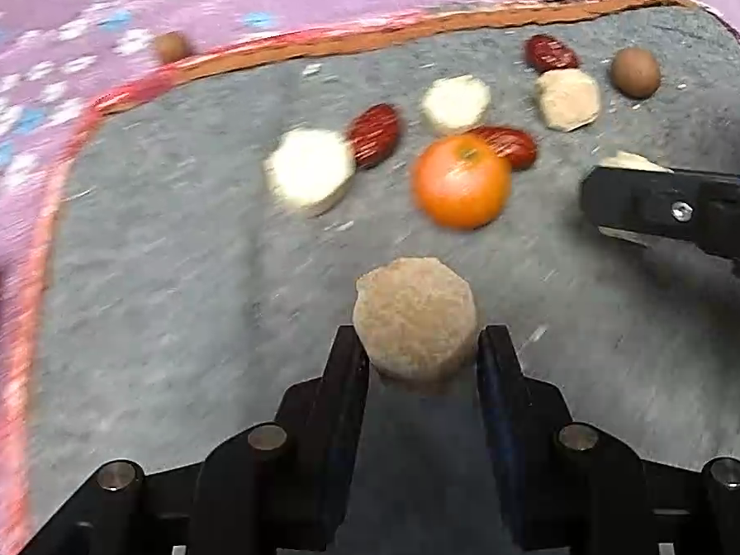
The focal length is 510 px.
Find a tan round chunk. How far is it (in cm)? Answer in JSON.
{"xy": [415, 324], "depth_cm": 10.5}
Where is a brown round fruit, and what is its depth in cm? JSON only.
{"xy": [636, 72], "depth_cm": 21.8}
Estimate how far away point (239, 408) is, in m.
0.141
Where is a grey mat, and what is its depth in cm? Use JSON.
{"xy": [181, 329], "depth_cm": 15.6}
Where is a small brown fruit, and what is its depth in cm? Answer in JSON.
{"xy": [169, 48], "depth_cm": 23.9}
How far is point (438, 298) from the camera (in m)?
0.108
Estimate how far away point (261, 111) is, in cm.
21.7
